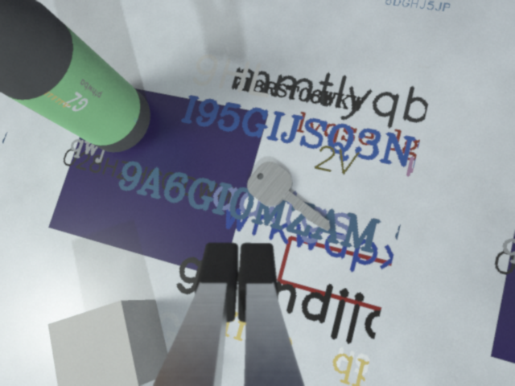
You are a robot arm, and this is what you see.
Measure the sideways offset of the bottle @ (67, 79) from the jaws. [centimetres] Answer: 8.4 centimeters to the left
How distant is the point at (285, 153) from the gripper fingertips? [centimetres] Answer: 13.4 centimeters
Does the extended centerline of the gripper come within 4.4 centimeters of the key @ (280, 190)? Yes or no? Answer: yes
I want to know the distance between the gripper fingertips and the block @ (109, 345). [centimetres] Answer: 11.7 centimeters
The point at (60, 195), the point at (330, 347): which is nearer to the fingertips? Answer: the point at (330, 347)
